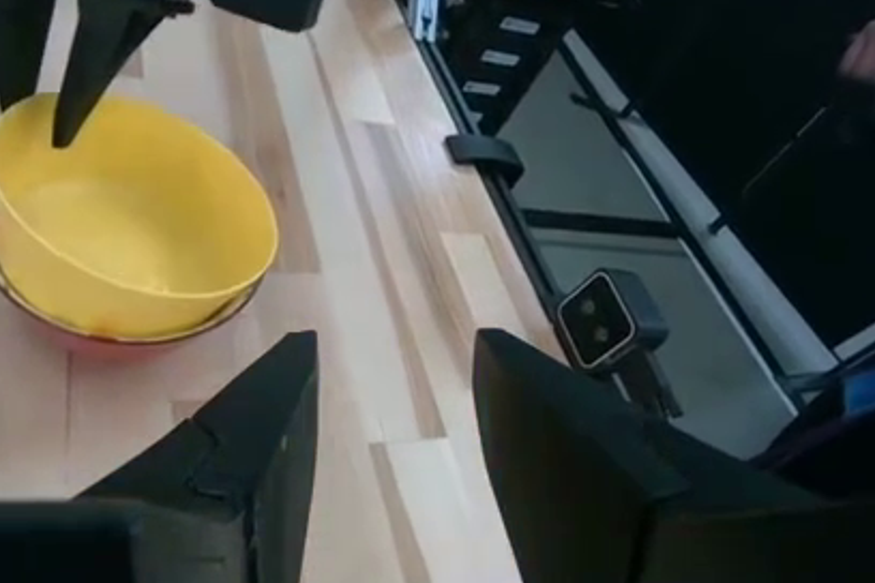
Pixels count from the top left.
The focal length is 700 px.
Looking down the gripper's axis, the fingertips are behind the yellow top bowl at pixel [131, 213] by 21.6 centimetres.
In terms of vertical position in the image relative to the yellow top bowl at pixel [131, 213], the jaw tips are further down.
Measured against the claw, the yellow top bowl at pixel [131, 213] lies left.
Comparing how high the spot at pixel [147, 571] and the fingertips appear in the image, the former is lower.
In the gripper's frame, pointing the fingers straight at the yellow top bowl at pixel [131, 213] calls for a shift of 10.9 centimetres left and 4.2 centimetres down.
